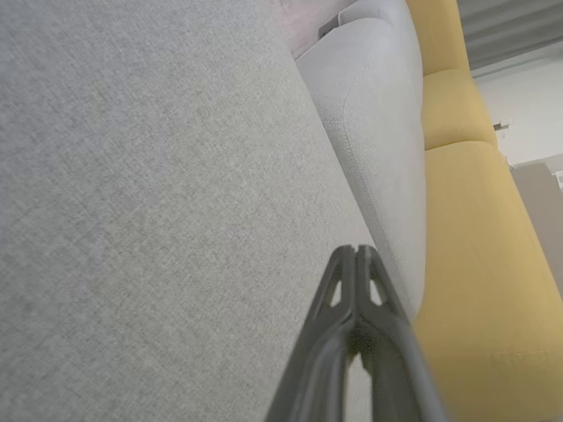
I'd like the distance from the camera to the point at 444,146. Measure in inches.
It's 63.8 inches away.
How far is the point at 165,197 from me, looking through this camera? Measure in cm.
About 18.5 centimeters.
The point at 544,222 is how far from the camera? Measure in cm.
138.4 centimeters from the camera.
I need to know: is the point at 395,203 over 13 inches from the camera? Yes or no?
Yes
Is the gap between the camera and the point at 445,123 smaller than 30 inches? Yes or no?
No
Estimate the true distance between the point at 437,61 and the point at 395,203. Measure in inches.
It comes to 89.5 inches.
